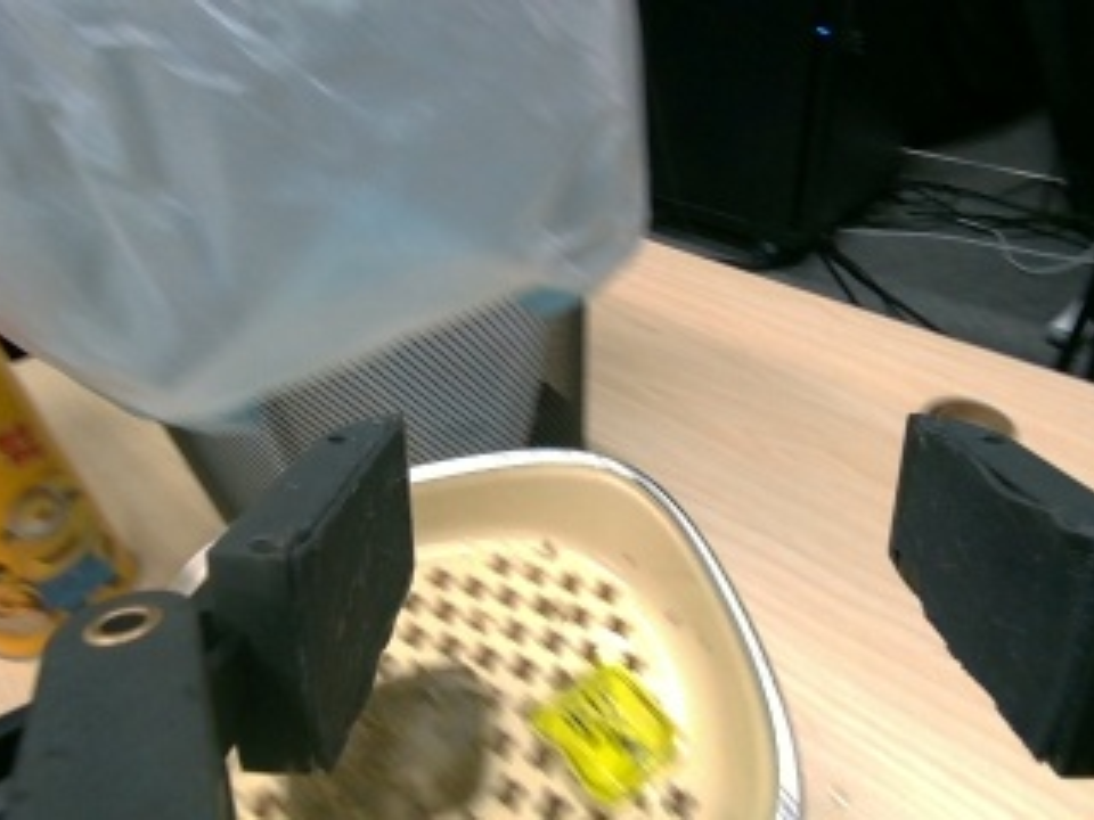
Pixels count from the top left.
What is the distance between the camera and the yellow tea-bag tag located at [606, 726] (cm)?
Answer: 18.4 centimeters
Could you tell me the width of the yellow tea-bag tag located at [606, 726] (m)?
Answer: 0.026 meters
